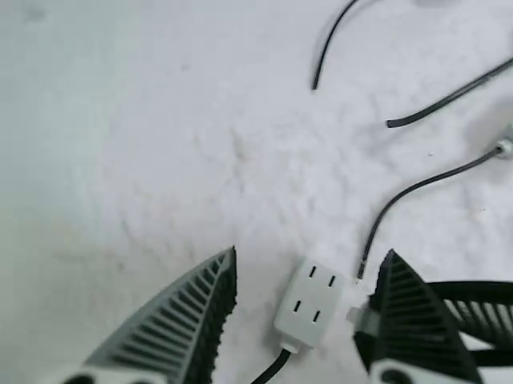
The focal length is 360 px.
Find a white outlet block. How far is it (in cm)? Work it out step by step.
Pixel: (313, 302)
Endpoints: (283, 298), (330, 318)
Size in the image = √((330 − 283)² + (318 − 298)²) = 51 px
Physical size ≈ 2.8 cm
Depth = focal length × physical size ÷ size in the image = 360 × 2.8 ÷ 51 = 19.8 cm
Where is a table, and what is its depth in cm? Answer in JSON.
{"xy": [121, 120], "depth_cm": 24.5}
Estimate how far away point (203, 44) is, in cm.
24.4
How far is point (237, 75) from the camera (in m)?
0.239
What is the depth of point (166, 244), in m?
0.228
